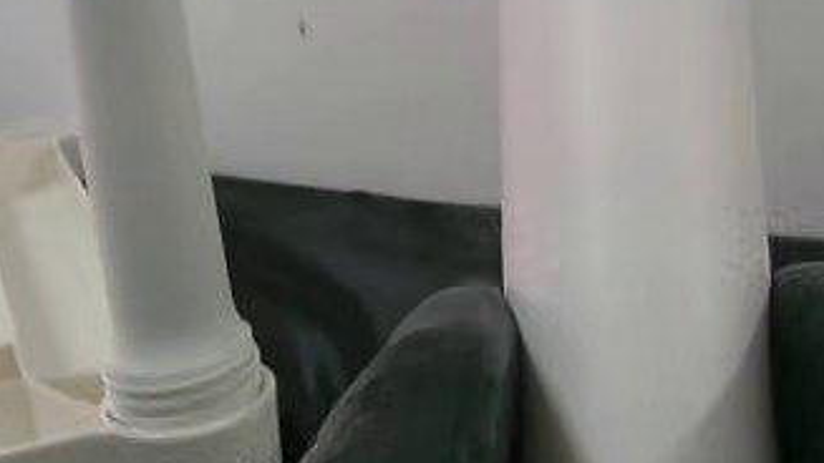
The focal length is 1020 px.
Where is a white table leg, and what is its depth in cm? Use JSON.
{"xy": [631, 94], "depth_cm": 9.1}
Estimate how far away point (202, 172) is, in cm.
31.1
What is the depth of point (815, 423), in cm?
7.5
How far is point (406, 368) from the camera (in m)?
0.074
